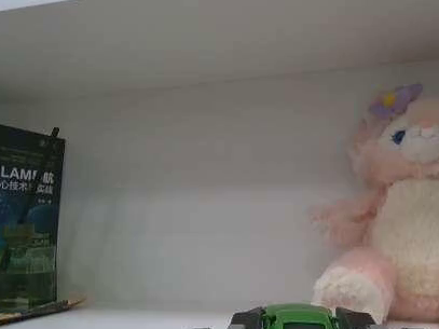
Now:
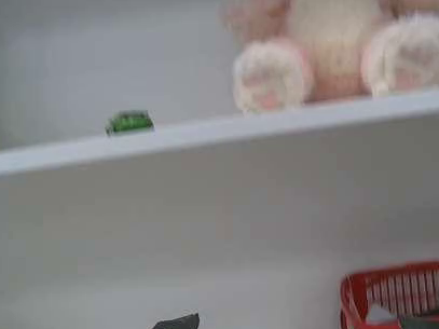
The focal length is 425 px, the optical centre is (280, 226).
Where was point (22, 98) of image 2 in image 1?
[119, 249]
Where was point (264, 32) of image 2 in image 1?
[349, 239]
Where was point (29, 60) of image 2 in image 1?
[133, 218]
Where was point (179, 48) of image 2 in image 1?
[266, 224]
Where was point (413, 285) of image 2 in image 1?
out of view
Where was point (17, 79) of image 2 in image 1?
[120, 232]
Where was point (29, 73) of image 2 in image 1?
[131, 229]
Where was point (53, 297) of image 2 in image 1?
out of view
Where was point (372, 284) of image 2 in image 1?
out of view
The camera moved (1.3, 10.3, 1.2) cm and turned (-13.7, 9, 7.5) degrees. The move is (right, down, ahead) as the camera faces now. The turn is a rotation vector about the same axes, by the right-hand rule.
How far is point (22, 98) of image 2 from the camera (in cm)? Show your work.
Match in image 1: (119, 249)
Lens distortion: too large to triangulate
Depth ≈ 58.2 cm
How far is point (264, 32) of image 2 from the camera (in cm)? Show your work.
Match in image 1: (349, 239)
Lens distortion: small
Corrected for the turn = (349, 239) rotated by (13.7, -9, -7.5) degrees = (277, 132)
Shift in y = 132 − 32 = 100 px
Pixels from centre = 132 − 226 = -94 px
Depth = (focal length × move down − pixels from centre × move ahead) ÷ shift = (425 × 10.3 − (-94) × 1.2) ÷ 100 = (4377.5 − (-112.8)) ÷ 100 = 4490.3 ÷ 100 = 44.9 cm
